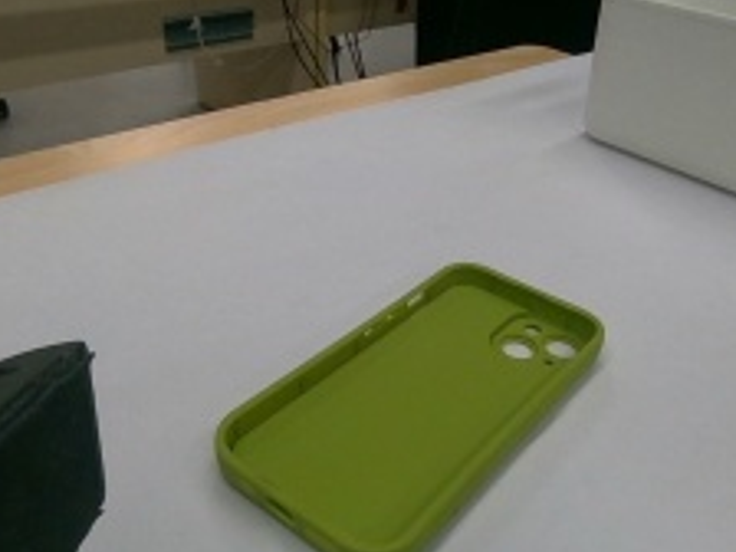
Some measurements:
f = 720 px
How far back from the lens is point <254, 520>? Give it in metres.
0.213
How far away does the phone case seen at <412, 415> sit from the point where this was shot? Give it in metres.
0.251
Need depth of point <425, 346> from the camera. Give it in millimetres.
285
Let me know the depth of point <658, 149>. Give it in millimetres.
447
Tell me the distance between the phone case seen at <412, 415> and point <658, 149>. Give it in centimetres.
28.6
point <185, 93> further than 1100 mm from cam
Yes
